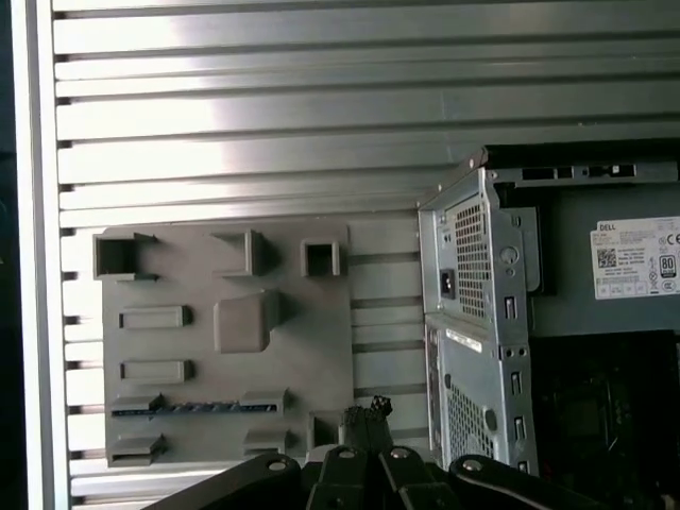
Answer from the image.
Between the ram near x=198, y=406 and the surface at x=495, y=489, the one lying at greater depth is the ram near x=198, y=406.
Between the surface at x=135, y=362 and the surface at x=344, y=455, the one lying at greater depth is the surface at x=135, y=362.
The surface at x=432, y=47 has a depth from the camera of 386 millimeters.
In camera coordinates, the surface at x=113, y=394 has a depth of 363 millimeters.
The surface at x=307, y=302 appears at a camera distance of 370 millimeters.
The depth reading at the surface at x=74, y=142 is 377 millimeters.
